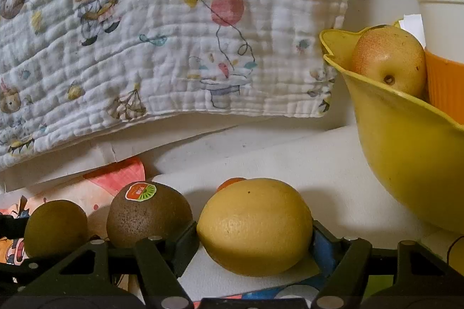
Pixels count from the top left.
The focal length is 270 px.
* **closest to lens, the bowl or the pear:** The bowl.
* **true width of the yellow lemon:** 5.7 cm.
